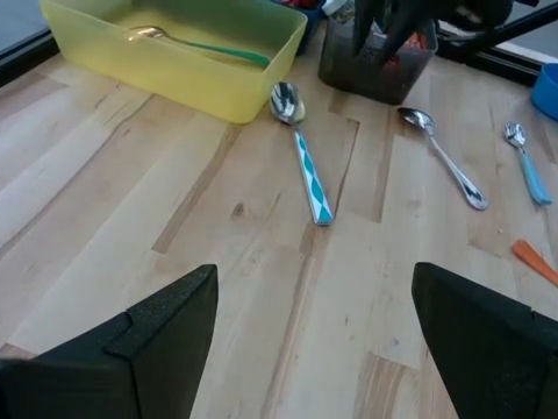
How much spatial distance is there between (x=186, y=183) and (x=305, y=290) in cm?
14.4

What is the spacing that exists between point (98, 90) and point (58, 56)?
7.8 cm

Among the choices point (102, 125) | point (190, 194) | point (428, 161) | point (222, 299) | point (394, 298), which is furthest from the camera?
point (428, 161)

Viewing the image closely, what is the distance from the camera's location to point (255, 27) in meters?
0.513

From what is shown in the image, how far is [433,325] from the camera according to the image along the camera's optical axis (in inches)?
3.70

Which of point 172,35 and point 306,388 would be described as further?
point 172,35

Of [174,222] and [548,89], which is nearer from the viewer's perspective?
[174,222]

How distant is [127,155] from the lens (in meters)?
0.352

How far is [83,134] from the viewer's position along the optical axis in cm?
35.9

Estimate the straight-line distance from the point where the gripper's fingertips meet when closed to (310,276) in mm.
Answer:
197

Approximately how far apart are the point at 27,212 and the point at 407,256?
0.316 metres

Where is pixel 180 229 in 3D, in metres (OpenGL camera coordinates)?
(-0.080, -0.017, -0.309)

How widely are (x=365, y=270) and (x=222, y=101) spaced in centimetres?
22.5

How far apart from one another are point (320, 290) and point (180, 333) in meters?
0.228

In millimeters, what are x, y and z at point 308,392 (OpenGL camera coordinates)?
(19, -119, -243)

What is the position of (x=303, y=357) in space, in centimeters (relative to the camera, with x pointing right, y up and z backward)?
(1.7, -10.2, -25.8)

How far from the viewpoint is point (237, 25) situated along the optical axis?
518 mm

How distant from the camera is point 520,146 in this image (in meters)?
0.489

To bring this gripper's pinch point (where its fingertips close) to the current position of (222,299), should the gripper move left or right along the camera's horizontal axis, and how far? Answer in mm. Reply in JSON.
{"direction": "left", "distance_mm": 53}

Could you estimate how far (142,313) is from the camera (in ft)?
0.243

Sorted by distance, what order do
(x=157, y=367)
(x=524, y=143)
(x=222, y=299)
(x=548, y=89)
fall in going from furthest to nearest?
(x=548, y=89) → (x=524, y=143) → (x=222, y=299) → (x=157, y=367)

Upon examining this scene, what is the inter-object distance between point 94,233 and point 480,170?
41.7 centimetres

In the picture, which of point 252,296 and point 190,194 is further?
point 190,194

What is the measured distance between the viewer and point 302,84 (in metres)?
0.495

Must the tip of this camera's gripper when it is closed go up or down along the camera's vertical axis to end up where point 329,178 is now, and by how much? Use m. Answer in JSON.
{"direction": "up", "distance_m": 0.051}

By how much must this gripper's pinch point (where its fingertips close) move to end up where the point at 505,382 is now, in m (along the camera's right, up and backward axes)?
(0.031, -0.012, 0.040)

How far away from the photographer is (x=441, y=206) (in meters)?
0.387
